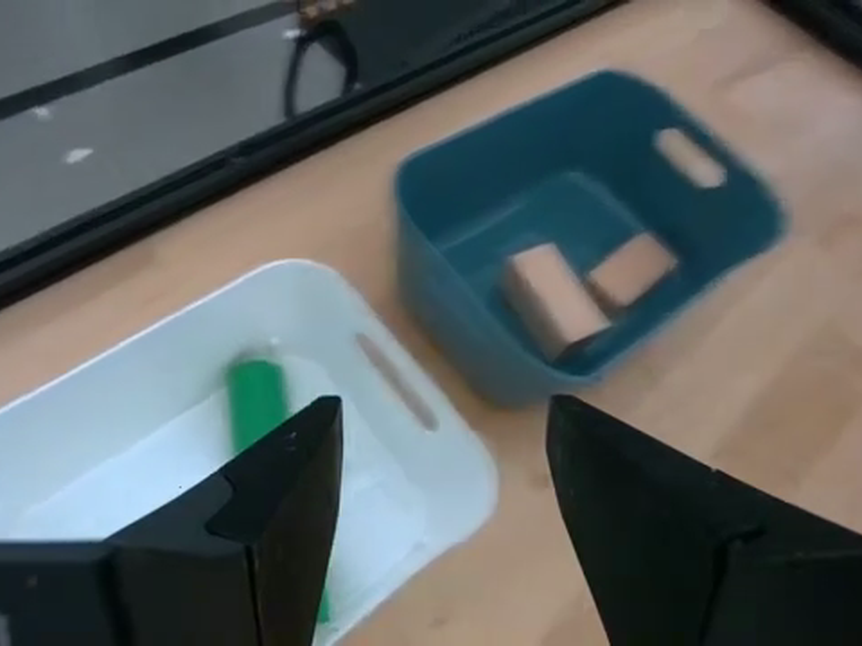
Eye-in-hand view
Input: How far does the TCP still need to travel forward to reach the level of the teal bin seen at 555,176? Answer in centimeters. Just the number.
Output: 32.1
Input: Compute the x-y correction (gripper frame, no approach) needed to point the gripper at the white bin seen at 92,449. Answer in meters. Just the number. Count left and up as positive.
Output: [0.148, -0.089]
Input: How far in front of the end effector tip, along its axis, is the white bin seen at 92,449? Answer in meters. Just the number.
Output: 0.137
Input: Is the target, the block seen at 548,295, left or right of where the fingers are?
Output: right
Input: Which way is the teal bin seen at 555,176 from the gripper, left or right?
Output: right
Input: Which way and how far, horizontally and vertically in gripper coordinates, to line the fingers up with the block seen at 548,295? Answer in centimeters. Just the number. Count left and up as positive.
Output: [-8.1, -4.0]
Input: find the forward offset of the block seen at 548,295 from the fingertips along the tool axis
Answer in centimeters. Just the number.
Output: 22.4
